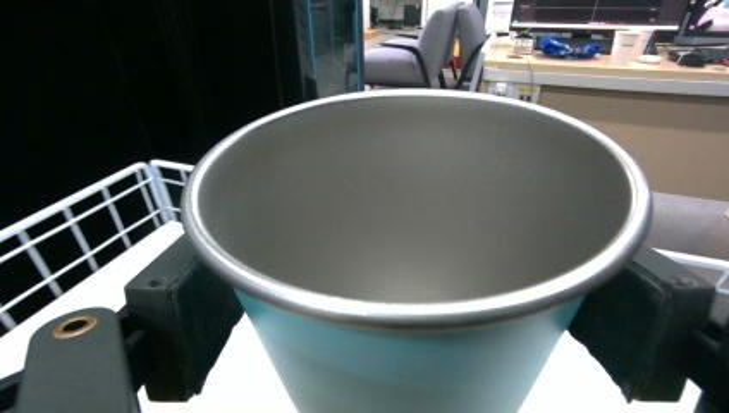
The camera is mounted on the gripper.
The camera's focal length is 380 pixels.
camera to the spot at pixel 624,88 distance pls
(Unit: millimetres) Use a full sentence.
Seen from the camera, the spot at pixel 624,88 lies at a depth of 1247 millimetres.
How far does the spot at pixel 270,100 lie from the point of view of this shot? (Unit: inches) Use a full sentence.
The distance from the camera to the spot at pixel 270,100 is 49.7 inches.
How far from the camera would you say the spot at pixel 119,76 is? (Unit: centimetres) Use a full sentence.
The depth of the spot at pixel 119,76 is 109.3 centimetres.
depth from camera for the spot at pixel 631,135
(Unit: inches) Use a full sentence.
The camera is separated from the spot at pixel 631,135 by 52.3 inches.
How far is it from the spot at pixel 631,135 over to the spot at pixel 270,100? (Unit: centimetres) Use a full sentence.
In the real scene, the spot at pixel 631,135 and the spot at pixel 270,100 are separated by 128.1 centimetres, point to point.
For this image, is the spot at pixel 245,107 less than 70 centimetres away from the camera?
nope
